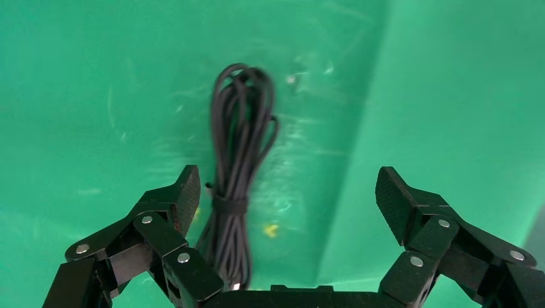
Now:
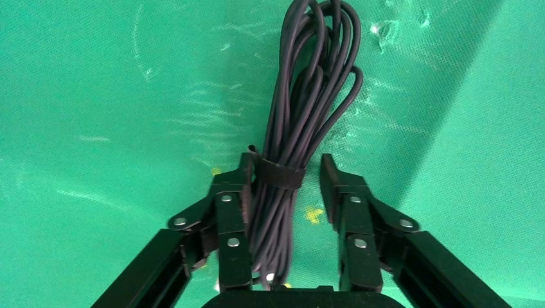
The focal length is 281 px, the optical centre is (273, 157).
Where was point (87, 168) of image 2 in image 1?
[87, 214]
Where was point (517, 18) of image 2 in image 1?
[396, 59]
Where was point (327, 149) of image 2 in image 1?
[271, 177]
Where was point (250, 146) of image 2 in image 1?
[207, 183]
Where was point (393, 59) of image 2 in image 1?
[309, 100]
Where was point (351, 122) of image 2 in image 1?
[286, 153]
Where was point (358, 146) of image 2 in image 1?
[295, 171]
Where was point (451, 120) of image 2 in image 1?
[364, 141]
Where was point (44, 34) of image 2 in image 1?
[42, 118]
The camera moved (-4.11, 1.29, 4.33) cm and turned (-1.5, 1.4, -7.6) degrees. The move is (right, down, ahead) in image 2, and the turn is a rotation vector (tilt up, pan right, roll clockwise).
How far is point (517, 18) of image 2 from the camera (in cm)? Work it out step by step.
Match in image 1: (396, 59)
Lens distortion: small
Without the rotation = (396, 59) rotated by (1.5, -1.4, 7.6) degrees = (401, 69)
Parallax in x = 401 − 517 = -116 px
Pixels from centre = 401 − 273 = 128 px
Depth = (focal length × move right − pixels from centre × move ahead) ÷ parallax = (281 × (-4.11) − 128 × 4.33) ÷ (-116) = (-1154.91 − 554.24) ÷ (-116) = -1709.15 ÷ (-116) = 14.7 cm
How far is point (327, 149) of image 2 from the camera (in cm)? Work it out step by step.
Match in image 1: (271, 177)
Lens distortion: small
Without the rotation = (271, 177) rotated by (1.5, -1.4, 7.6) degrees = (262, 169)
Parallax in x = 262 − 327 = -65 px
Pixels from centre = 262 − 273 = -11 px
Depth = (focal length × move right − pixels from centre × move ahead) ÷ parallax = (281 × (-4.11) − (-11) × 4.33) ÷ (-65) = (-1154.91 − (-47.63)) ÷ (-65) = -1107.28 ÷ (-65) = 17.0 cm
